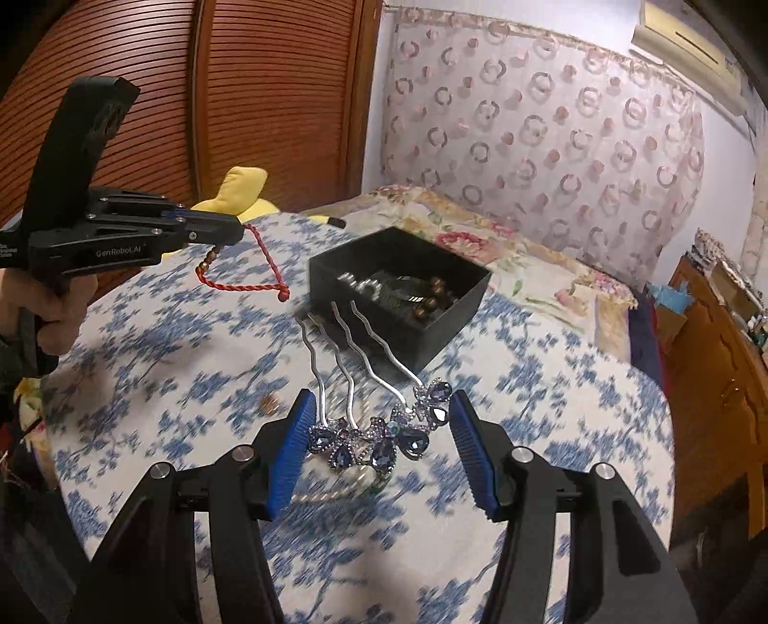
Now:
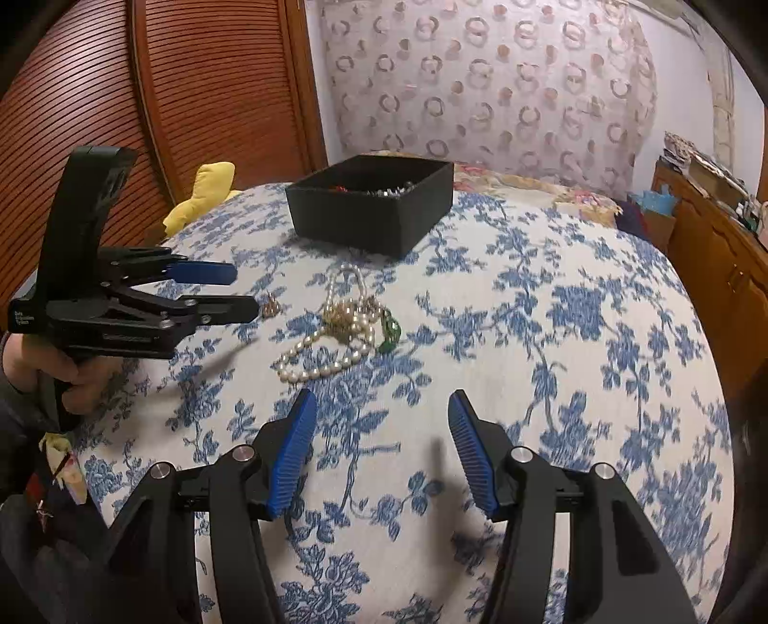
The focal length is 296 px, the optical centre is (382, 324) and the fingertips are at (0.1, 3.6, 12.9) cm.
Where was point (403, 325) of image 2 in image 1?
[395, 468]
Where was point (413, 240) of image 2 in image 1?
[428, 358]
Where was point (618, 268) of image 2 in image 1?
[616, 420]
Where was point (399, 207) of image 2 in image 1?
[423, 338]
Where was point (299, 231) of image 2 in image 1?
[314, 305]
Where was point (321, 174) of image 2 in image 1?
[348, 248]
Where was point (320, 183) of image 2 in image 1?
[347, 256]
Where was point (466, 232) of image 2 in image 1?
[482, 353]
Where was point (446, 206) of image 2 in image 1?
[471, 314]
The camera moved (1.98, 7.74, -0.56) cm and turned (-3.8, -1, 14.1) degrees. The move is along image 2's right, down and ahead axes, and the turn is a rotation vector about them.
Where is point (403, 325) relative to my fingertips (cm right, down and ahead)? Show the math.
In image 1: (395, 468)
Lens distortion: too large to triangulate
Depth by eye ≈ 19.5 cm
Right of the camera = (x - centre x) × depth / focal length = (403 - 382) × 19.5 / 296 = 1.4 cm
Down from the camera = (y - centre y) × depth / focal length = (325 - 324) × 19.5 / 296 = 0.1 cm
From the fingertips = (right, down, depth) - fingertips = (1.4, 0.1, 19.5) - (0.1, 3.6, 12.9) = (1.3, -3.5, 6.6) cm
Between the fingers? no
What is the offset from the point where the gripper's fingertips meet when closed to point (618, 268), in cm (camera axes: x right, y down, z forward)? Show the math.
In image 1: (616, 420)
Lens distortion: too large to triangulate
Depth by eye ≈ 22.2 cm
Right of the camera ≈ 23.6 cm
Down from the camera ≈ -5.5 cm
From the fingertips = (right, down, depth) - fingertips = (23.6, -5.5, 22.2) - (0.1, 3.6, 12.9) = (23.5, -9.1, 9.3) cm
Between the fingers? no
